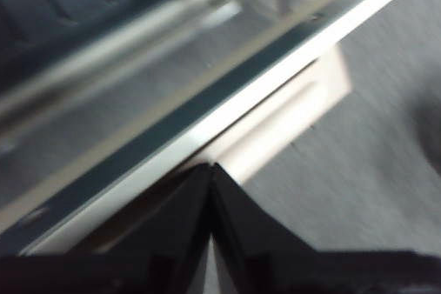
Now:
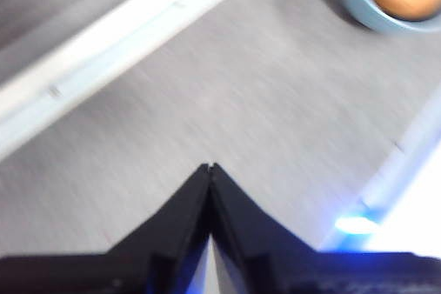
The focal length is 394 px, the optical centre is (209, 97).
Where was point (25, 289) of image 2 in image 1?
on the gripper
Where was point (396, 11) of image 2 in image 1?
out of view
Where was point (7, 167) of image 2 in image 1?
out of view
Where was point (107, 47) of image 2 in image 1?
hidden
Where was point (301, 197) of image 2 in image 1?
out of view
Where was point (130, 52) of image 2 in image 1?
hidden
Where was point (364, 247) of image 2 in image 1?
out of view
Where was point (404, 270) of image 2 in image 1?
on the gripper
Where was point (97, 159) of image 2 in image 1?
out of view
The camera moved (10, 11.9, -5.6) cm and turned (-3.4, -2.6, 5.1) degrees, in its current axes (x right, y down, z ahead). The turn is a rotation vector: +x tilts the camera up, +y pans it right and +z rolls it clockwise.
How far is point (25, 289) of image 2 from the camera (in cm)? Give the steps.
In image 1: it moves with the camera, so can't triangulate
Depth ≈ 5.2 cm
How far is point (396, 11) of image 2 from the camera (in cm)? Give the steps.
In image 1: out of view, so can't triangulate
Depth ≈ 37.5 cm
